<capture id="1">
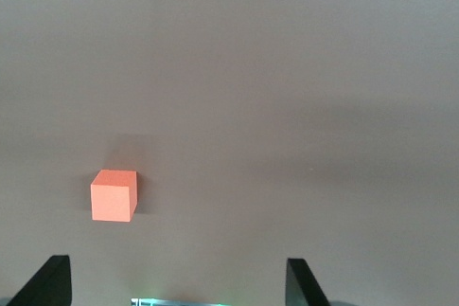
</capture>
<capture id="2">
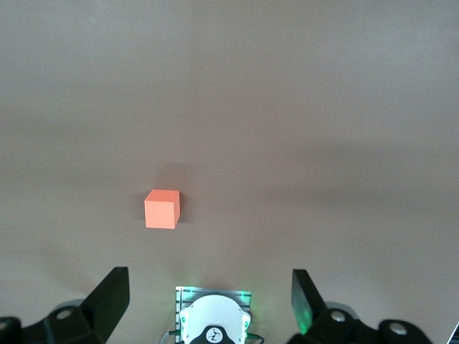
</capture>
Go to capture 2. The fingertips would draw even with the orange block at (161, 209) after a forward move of 15.8 in.
